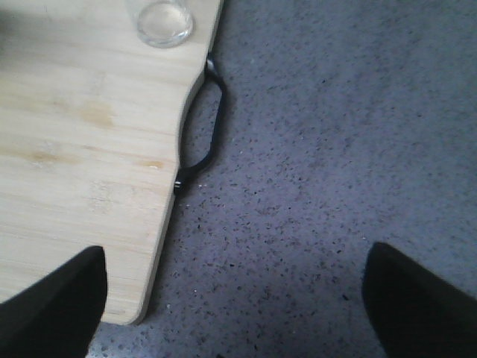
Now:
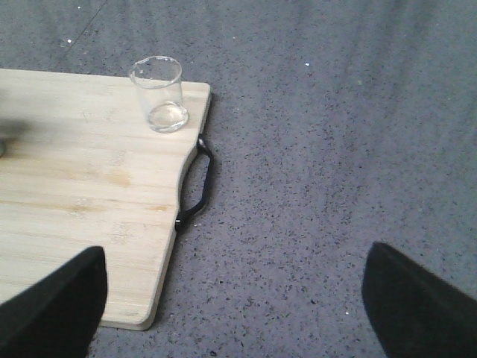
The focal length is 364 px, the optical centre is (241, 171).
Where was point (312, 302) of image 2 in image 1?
[345, 298]
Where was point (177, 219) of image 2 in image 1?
[177, 180]
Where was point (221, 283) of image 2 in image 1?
[232, 266]
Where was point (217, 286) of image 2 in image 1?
[226, 271]
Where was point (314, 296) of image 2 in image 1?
[347, 290]
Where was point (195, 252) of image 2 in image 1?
[199, 223]
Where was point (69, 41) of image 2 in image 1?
out of view
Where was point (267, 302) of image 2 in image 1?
[288, 295]
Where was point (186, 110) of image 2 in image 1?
[191, 14]
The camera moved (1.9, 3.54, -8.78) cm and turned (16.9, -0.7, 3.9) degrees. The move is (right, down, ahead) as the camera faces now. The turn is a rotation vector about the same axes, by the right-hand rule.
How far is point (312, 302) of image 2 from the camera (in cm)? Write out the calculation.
Same point in image 1: (345, 298)
Lens distortion: small
With the camera's turn undone = (345, 298) rotated by (-16.9, 0.7, -3.9) degrees = (381, 428)
Disparity in y = 428 − 302 = 126 px
Pixels from centre = 428 − 171 = 257 px
Depth = (focal length × move down − pixels from centre × move ahead) / disparity = (364 × 3.54 − 257 × (-8.78)) / 126 = (1288.56 − (-2256.46)) / 126 = 3545.02 / 126 = 28.1 cm
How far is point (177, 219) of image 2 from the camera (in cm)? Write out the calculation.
Same point in image 1: (177, 180)
Lens distortion: small
With the camera's turn undone = (177, 180) rotated by (-16.9, 0.7, -3.9) degrees = (183, 296)
Disparity in y = 296 − 219 = 77 px
Pixels from centre = 296 − 171 = 125 px
Depth = (focal length × move down − pixels from centre × move ahead) / disparity = (364 × 3.54 − 125 × (-8.78)) / 77 = (1288.56 − (-1097.5)) / 77 = 2386.06 / 77 = 31.0 cm
